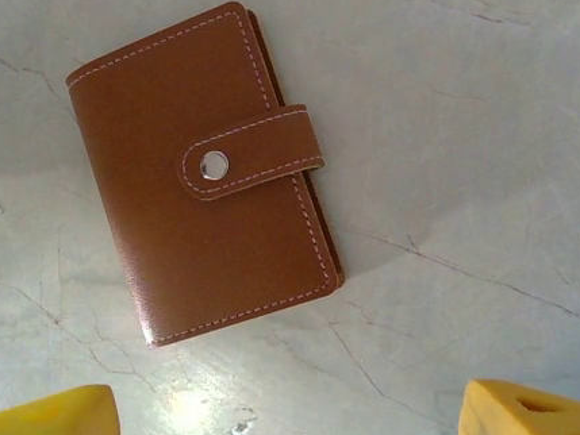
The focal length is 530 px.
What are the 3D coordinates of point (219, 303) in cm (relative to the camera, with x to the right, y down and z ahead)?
(-2.4, 2.9, 18.2)

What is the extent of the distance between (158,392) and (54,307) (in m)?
0.057

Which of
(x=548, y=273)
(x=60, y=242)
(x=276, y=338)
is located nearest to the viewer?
(x=548, y=273)

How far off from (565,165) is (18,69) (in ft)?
0.699

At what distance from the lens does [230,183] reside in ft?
0.576

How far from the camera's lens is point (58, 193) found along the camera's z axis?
216 mm

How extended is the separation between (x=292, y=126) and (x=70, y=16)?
0.111m

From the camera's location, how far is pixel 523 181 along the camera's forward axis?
0.172 meters

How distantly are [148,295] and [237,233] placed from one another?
1.61 inches

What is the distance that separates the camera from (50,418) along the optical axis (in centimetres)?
7.7

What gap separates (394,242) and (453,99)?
0.052 m

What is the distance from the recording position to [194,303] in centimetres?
18.4

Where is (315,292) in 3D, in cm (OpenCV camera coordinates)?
(0.8, 2.4, 17.4)

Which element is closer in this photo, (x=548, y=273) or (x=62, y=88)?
(x=548, y=273)

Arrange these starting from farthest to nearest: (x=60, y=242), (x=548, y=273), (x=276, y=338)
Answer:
(x=60, y=242) → (x=276, y=338) → (x=548, y=273)

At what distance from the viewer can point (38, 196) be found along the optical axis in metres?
0.219

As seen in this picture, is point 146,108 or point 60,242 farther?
point 60,242

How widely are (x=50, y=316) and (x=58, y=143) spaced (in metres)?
0.072

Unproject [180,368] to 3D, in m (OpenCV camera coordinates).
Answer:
(-0.042, 0.058, 0.205)

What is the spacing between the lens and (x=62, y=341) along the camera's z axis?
0.714 ft

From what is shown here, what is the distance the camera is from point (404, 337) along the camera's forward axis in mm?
183

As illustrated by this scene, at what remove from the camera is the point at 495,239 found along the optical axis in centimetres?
17.5

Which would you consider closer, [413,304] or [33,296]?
[413,304]
